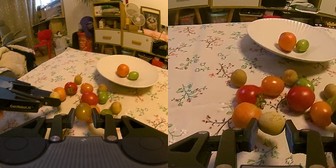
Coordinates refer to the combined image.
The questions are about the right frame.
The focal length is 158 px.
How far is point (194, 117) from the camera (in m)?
0.19
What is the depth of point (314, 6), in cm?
123.7
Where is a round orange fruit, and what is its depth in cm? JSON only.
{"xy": [287, 41], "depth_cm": 31.9}
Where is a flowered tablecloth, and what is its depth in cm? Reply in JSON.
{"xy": [170, 73], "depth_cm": 23.9}
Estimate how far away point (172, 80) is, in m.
0.23
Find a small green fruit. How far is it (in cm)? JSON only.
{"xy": [302, 45], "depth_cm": 33.8}
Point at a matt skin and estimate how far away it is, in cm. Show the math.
Position in the image: (272, 123)
Edge pixels: (269, 134), (273, 111)
Size in the image = sqrt((273 - 269)**2 + (134 - 111)**2) = 23 px
Physical size ~ 2.3 cm
Depth = focal length * physical size / size in the image = 158 * 2.3 / 23 = 15.8 cm
